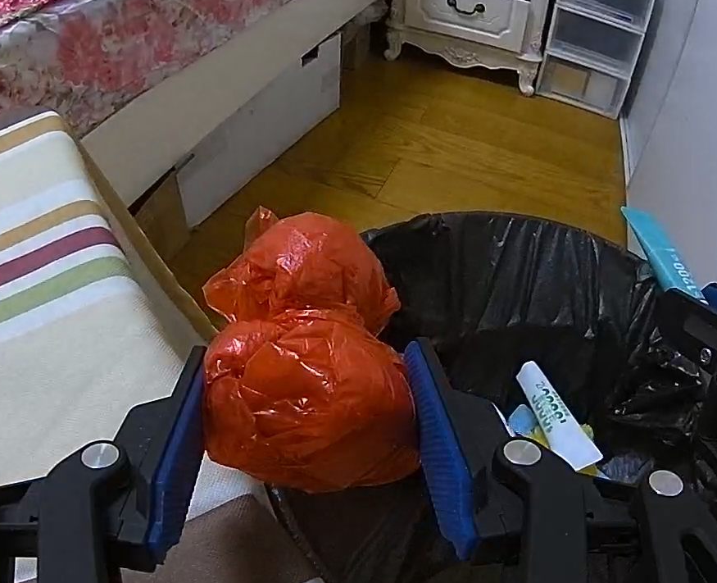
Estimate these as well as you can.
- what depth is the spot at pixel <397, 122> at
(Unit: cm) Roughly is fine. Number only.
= 137
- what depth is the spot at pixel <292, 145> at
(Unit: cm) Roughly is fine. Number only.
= 127
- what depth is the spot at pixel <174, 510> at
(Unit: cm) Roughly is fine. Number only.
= 8
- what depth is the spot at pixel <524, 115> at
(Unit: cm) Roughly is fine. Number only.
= 146
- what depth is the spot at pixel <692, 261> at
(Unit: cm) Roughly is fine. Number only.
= 70
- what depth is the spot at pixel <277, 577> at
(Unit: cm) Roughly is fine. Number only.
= 11
